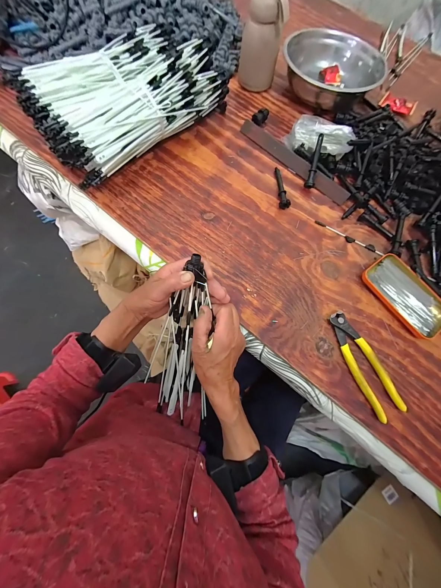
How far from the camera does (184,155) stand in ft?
1.595

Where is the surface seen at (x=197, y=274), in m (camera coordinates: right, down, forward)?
(-0.032, -0.026, 0.323)

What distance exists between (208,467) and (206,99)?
615 mm

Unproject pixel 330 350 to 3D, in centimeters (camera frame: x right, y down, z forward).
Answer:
(17.9, 9.1, 38.1)

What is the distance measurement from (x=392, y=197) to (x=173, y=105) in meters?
0.448

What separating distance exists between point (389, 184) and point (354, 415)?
16.65 inches

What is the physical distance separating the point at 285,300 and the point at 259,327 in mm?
66

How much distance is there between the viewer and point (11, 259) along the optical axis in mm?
1271

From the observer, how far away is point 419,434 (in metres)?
0.351

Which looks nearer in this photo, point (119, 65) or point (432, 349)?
point (432, 349)

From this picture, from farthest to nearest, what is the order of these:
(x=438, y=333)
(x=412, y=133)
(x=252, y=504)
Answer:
(x=412, y=133) > (x=438, y=333) > (x=252, y=504)

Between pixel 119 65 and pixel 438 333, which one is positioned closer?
pixel 438 333

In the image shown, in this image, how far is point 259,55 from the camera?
50.5 centimetres

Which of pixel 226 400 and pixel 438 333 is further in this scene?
pixel 438 333

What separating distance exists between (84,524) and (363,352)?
15.50 inches

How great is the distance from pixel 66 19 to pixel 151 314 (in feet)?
2.348

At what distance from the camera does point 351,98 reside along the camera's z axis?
20.39 inches

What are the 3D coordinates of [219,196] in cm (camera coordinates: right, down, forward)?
(-0.1, -18.9, 45.7)

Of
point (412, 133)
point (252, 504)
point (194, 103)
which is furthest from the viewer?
point (412, 133)

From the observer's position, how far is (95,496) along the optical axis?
7.19 inches

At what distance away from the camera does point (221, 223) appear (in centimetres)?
43.9

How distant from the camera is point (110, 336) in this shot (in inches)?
14.28

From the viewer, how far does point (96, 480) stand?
19.6 centimetres
